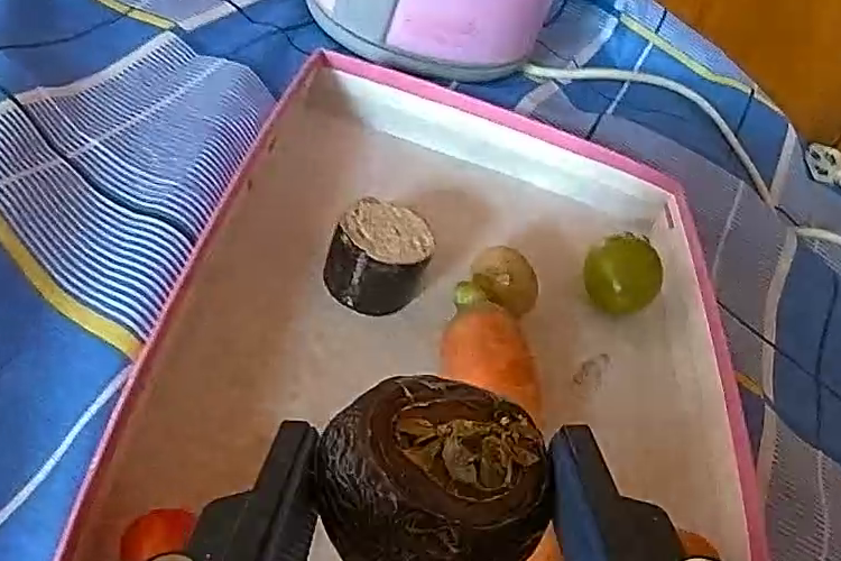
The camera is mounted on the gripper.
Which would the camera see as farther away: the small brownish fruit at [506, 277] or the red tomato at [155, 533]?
The small brownish fruit.
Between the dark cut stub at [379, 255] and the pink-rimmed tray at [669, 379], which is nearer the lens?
The dark cut stub.
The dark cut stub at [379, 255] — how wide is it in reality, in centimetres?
Around 3.3 centimetres.
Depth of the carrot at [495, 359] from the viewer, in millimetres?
Around 202 millimetres.
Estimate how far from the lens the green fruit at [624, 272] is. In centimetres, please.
Around 26.3 centimetres.
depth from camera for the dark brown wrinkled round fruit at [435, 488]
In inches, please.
Around 4.0 inches.
